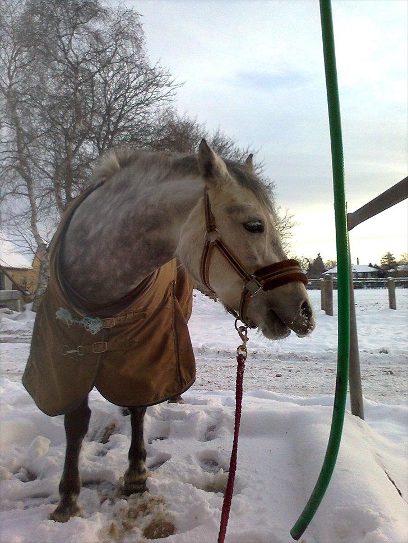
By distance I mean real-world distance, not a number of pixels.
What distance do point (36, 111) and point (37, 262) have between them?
6.24 meters

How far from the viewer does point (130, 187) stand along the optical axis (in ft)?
6.40

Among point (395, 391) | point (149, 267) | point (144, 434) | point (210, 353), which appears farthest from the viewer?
point (210, 353)

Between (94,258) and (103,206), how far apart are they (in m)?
0.30

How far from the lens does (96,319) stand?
1922mm

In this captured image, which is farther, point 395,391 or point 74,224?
point 395,391

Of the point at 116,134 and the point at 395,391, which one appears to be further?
the point at 116,134

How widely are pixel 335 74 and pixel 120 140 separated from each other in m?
11.0

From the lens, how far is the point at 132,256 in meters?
1.89

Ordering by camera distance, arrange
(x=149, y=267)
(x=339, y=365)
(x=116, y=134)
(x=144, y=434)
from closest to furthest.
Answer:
(x=339, y=365) → (x=149, y=267) → (x=144, y=434) → (x=116, y=134)

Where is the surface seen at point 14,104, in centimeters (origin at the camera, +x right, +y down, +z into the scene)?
(-590, -520, 1129)

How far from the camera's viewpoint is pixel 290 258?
149 centimetres

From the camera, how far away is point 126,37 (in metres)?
12.1

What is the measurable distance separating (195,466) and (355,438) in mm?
983

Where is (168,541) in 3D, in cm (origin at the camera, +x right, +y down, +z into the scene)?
(-16, 120, 161)

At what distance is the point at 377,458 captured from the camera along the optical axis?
2.08 meters

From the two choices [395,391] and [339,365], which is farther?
[395,391]

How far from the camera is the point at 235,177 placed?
64.2 inches

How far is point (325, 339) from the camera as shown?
6.63 meters

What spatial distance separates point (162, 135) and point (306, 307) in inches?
430

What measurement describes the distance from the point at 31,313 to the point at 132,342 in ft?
29.4

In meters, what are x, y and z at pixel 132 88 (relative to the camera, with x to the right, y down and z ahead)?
(-2.28, -5.85, 11.57)

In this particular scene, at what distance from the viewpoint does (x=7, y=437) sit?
2553 millimetres
